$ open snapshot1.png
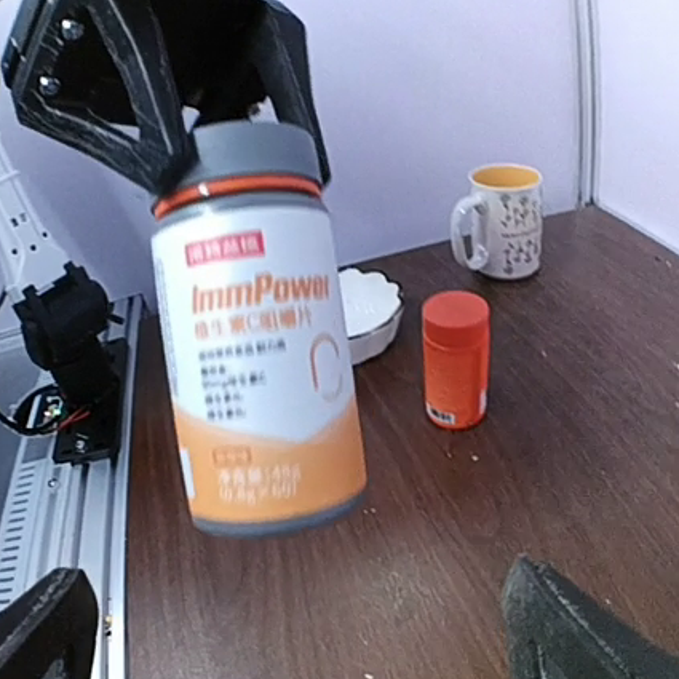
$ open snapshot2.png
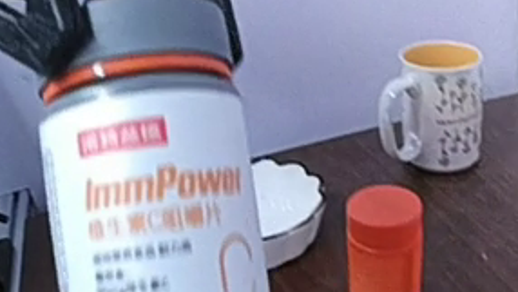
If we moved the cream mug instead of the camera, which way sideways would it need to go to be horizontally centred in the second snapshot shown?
Left.
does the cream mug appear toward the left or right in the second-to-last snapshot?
Right.
